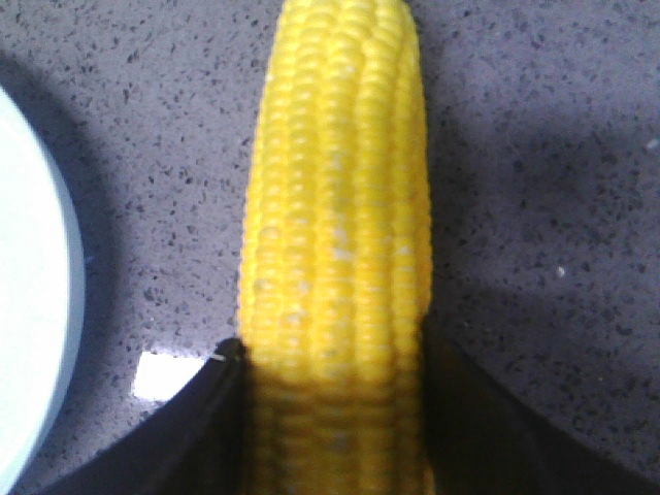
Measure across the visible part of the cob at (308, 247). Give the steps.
Real size: about 4.3 cm
Endpoints: (242, 247), (429, 247)
Size in pixels = 429 - 242 = 187 px
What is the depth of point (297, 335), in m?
0.099
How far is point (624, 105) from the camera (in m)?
0.148
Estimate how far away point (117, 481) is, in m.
0.061
